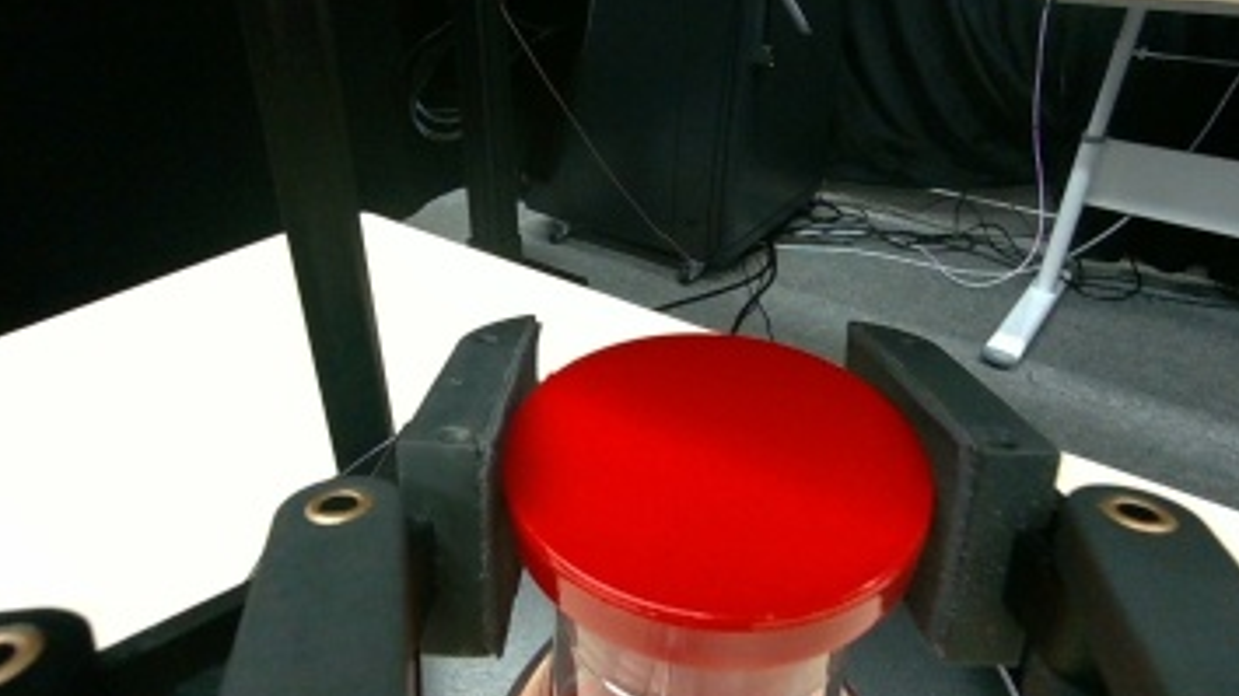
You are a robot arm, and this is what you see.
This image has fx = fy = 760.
The round red lid at [719, 477] lies at roughly eight centimetres from the camera.
The real width of the round red lid at [719, 477] is roughly four centimetres.
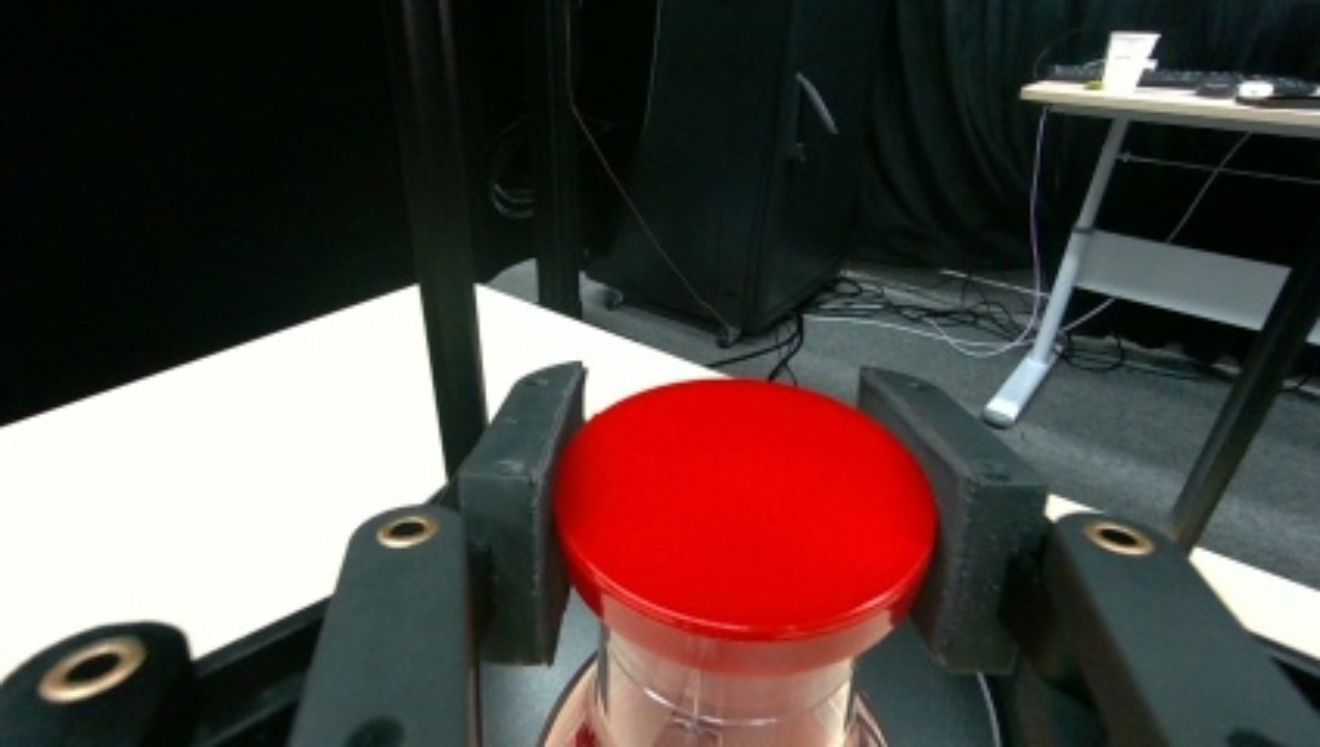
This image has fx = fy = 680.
The round red lid at [745, 505] lies at roughly eight centimetres from the camera.
